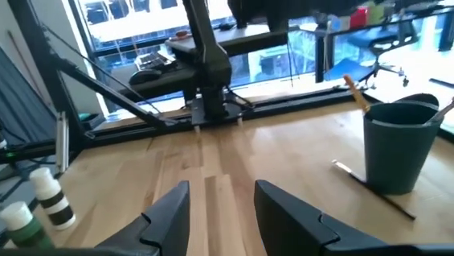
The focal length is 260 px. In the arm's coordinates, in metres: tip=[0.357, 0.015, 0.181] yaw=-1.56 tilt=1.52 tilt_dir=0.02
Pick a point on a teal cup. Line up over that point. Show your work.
Teal cup: pixel (399, 135)
Spot straight below the gripper: below the picture
Gap right in the picture ≈ 0.207 m
Gap up in the picture ≈ 0.189 m
Picture right, in the arm's axes = (cos(yaw), sin(yaw)) = (cos(-1.56), sin(-1.56)) = (0.011, -1.000)
Picture up, in the arm's axes = (-sin(yaw), cos(yaw)) = (1.000, 0.011)
Move = gap right · picture right + gap up · picture up = 0.207 · (0.011, -1.000) + 0.189 · (1.000, 0.011) = (0.191, -0.205) m
New position = tip + move = (0.357, 0.015) + (0.191, -0.205) = (0.548, -0.190) m
Length of the move = √(0.191² + (-0.205)²) = 0.280 m
Lined up before the move (within 0.02 m)? 0.280 ≥ 0.02, so no
